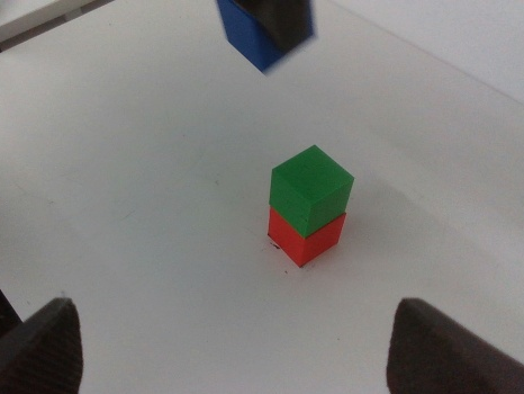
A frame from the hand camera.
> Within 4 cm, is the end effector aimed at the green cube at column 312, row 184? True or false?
False.
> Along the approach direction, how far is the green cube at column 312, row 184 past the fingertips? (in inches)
The green cube at column 312, row 184: 11.9 in.
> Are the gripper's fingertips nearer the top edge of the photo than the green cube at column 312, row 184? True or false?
False.
